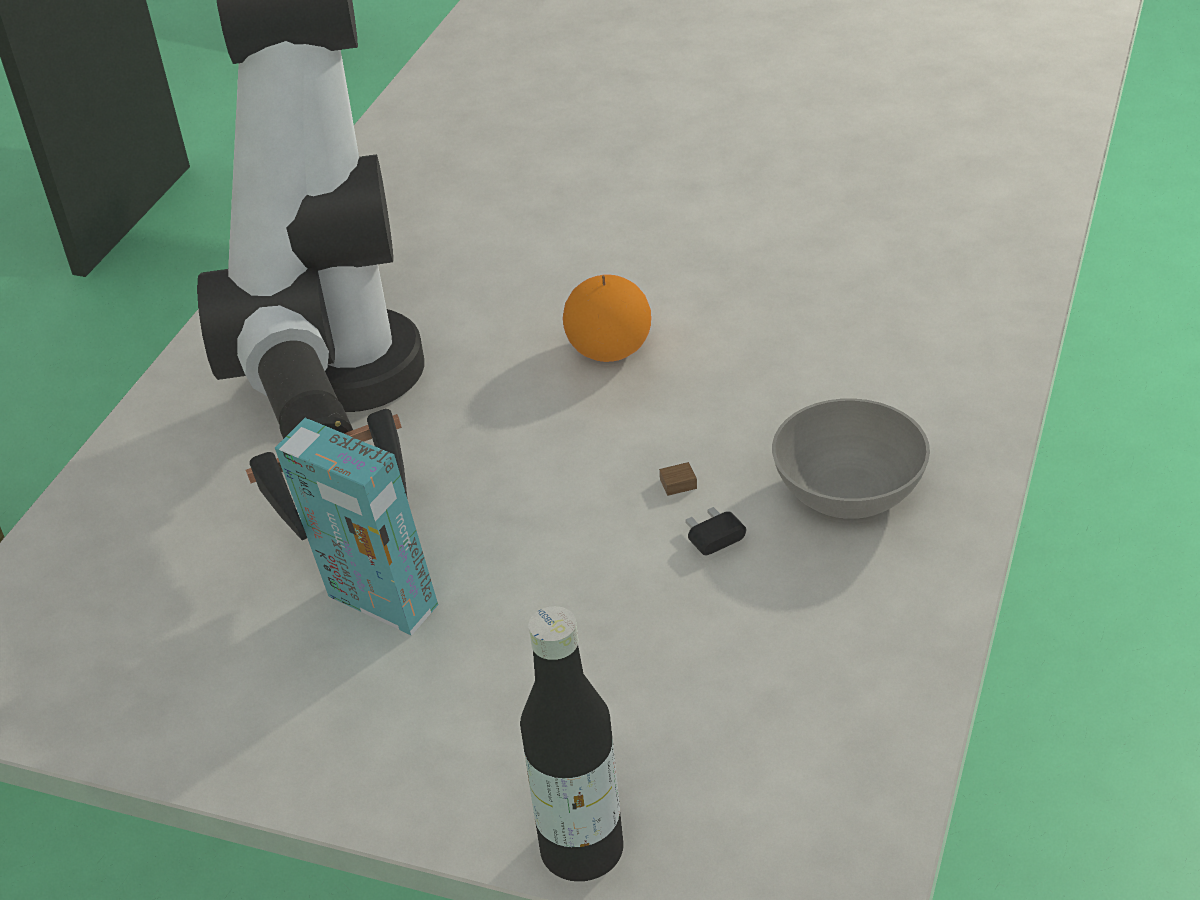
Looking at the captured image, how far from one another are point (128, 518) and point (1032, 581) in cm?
147.1

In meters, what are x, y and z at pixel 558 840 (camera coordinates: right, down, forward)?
(-0.028, 0.268, 1.180)

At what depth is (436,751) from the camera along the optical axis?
1305 millimetres

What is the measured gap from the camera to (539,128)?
199.3 centimetres

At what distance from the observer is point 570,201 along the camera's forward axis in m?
1.87

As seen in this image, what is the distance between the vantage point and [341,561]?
54.27 inches

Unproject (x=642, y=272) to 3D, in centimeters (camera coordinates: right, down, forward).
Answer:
(4.3, -18.1, 176.0)

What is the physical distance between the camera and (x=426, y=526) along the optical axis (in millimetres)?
1495

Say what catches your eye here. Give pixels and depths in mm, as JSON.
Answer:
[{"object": "block", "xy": [678, 478], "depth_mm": 1500}, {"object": "box", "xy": [358, 524], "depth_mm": 1318}]

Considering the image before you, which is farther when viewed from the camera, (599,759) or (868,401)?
(868,401)

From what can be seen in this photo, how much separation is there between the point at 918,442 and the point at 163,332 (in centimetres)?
203.3

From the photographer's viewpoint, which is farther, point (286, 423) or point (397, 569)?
point (286, 423)

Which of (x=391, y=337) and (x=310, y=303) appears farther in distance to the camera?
(x=391, y=337)

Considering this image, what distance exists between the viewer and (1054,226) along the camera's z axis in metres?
1.77

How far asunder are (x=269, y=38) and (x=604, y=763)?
2.248 ft

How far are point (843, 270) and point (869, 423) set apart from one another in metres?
0.28

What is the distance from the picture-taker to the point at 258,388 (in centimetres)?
152.2

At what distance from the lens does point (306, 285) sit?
59.96 inches
